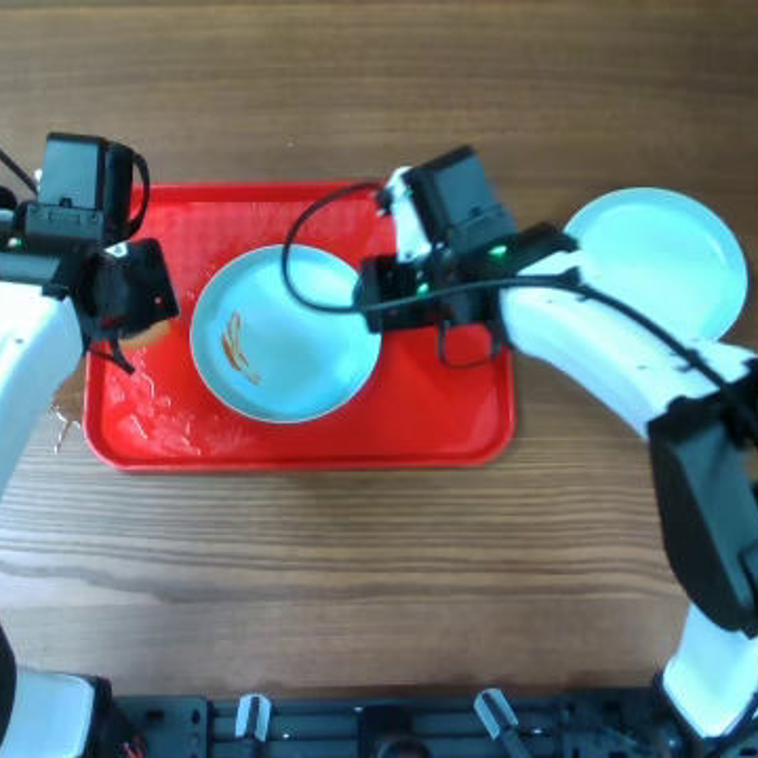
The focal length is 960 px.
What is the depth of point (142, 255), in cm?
74.6
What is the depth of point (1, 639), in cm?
46.2
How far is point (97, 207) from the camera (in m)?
0.63
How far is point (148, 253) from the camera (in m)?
0.75
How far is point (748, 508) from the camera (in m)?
0.47
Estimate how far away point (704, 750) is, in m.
0.67
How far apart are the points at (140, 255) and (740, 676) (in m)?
0.51
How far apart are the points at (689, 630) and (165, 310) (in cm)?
44.1
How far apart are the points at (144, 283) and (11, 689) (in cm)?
35.1
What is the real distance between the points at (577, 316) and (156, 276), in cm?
33.6
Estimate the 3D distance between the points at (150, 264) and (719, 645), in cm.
48.2
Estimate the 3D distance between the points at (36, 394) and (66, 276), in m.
0.07
